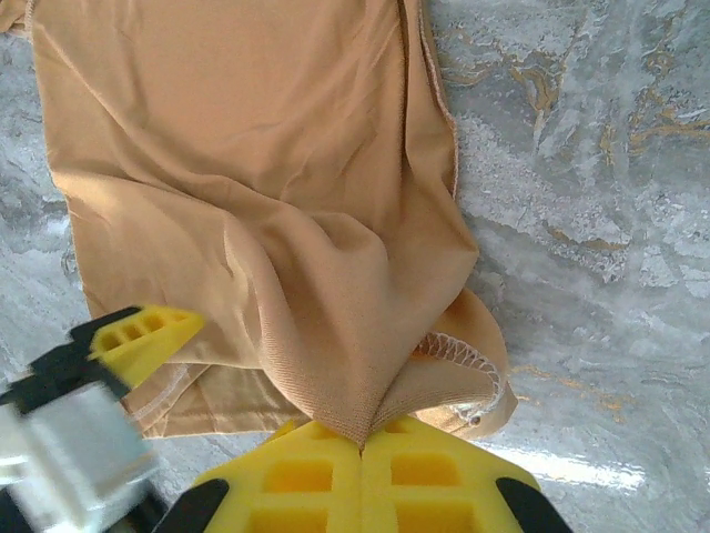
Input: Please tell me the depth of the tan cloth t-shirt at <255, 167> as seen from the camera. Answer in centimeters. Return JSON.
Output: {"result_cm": 30}
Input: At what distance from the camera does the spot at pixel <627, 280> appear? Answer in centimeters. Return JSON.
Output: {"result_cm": 21}
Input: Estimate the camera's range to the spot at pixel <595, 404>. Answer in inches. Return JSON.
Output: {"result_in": 9}
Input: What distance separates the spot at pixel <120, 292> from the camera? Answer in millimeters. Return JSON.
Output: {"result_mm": 366}
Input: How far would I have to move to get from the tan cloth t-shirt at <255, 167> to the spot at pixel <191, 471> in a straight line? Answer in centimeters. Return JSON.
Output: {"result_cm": 24}
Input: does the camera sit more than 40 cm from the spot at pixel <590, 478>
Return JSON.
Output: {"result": false}
